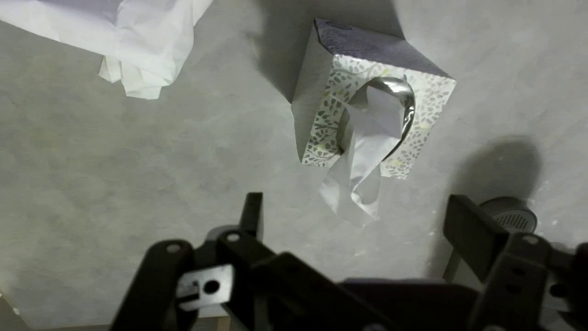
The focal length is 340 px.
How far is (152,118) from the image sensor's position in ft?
1.439

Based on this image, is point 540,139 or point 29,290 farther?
point 29,290

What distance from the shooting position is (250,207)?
0.139m

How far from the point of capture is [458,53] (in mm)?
410

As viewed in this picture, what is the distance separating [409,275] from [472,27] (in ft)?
1.514

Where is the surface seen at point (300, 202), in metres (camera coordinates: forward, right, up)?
(0.537, 0.010, -0.057)

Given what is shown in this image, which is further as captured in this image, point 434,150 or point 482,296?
point 434,150

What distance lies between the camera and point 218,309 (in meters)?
0.695

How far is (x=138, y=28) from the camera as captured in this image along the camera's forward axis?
1.056 feet

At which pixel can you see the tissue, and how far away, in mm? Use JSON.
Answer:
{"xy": [373, 133], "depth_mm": 240}

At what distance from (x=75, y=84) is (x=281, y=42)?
0.254m

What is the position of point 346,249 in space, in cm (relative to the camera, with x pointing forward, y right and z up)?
(60.8, 9.3, -14.9)

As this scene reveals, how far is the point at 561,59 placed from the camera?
422mm

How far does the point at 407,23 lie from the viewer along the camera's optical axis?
0.387 metres

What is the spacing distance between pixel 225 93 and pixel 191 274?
0.345 metres

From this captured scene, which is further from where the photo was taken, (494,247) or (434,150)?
(434,150)

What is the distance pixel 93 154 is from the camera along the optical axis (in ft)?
1.530

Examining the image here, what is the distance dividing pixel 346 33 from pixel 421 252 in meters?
0.446
